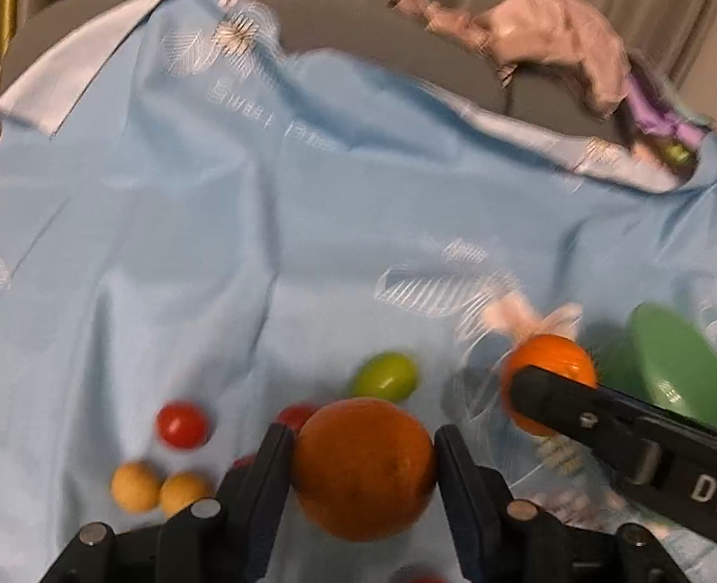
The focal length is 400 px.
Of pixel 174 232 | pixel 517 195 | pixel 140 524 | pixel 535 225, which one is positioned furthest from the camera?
pixel 517 195

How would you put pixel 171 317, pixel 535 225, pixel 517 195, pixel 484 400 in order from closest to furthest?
pixel 171 317 → pixel 484 400 → pixel 535 225 → pixel 517 195

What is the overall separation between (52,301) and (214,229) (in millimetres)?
136

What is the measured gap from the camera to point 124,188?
1.064 feet

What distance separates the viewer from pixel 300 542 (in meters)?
0.167

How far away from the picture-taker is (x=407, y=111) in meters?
0.481

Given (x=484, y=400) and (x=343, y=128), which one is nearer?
(x=484, y=400)

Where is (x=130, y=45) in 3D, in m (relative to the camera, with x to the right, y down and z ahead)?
(-0.274, -0.308, 0.350)

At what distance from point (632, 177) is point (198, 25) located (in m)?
0.643

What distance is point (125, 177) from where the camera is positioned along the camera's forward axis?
0.335m

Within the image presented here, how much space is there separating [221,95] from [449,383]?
0.399m

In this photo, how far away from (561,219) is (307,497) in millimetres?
526

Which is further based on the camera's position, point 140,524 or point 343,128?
point 343,128

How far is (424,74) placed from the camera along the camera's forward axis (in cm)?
46.4

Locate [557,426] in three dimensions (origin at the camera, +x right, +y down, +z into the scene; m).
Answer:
(0.062, 0.041, 0.106)

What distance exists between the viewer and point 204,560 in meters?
0.056

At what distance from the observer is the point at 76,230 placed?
0.274 meters

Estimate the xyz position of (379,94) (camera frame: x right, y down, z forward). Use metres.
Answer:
(0.025, -0.253, 0.460)

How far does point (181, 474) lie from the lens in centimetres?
16.1

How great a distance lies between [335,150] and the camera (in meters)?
0.475

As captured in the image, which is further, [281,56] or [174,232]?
[281,56]

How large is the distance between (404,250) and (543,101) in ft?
1.288

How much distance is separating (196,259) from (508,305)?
0.246 meters
